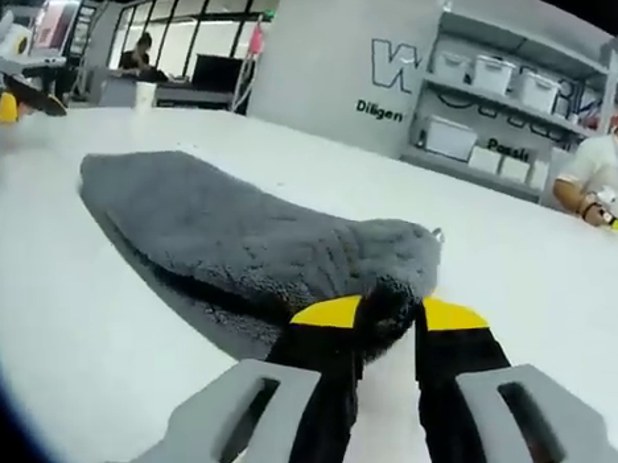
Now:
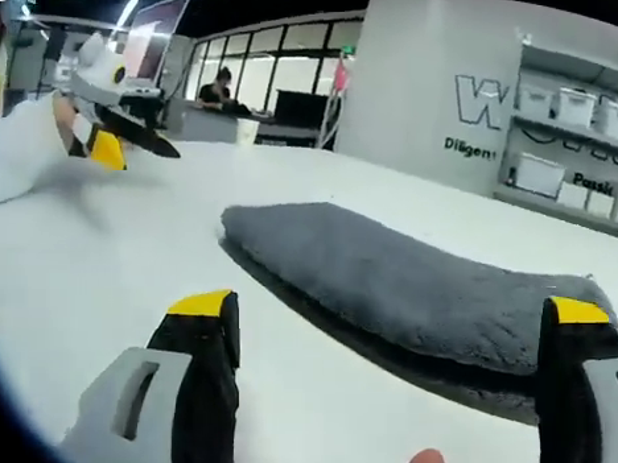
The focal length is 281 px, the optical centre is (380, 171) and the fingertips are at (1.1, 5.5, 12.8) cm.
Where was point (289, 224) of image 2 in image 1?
[133, 170]
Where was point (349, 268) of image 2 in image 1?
[167, 209]
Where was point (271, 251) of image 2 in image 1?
[106, 193]
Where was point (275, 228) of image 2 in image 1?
[118, 174]
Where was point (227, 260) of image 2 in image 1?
[78, 205]
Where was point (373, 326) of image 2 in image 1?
[164, 260]
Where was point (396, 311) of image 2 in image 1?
[190, 247]
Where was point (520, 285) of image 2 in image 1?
[336, 228]
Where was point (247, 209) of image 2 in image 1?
[103, 157]
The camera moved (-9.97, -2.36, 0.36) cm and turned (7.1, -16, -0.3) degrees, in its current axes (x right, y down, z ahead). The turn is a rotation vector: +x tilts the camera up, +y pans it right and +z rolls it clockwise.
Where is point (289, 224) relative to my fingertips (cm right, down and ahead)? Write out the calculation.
Match in image 1: (133, 170)
Lens distortion: too large to triangulate
Depth by eye ≈ 25.1 cm
Right of the camera ≈ -8.5 cm
Down from the camera ≈ 5.0 cm
From the fingertips = (right, down, depth) - fingertips = (-8.5, 5.0, 25.1) - (1.1, 5.5, 12.8) = (-9.6, -0.5, 12.3) cm
If I closed now, would that point be between the fingertips? no
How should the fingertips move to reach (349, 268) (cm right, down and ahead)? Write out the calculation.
Match in image 1: (167, 209)
Lens distortion: too large to triangulate
Depth by eye ≈ 20.0 cm
Right of the camera ≈ -2.3 cm
Down from the camera ≈ 7.2 cm
From the fingertips = (right, down, depth) - fingertips = (-2.3, 7.2, 20.0) - (1.1, 5.5, 12.8) = (-3.4, 1.7, 7.2) cm
If I closed now, would that point be between the fingertips? no
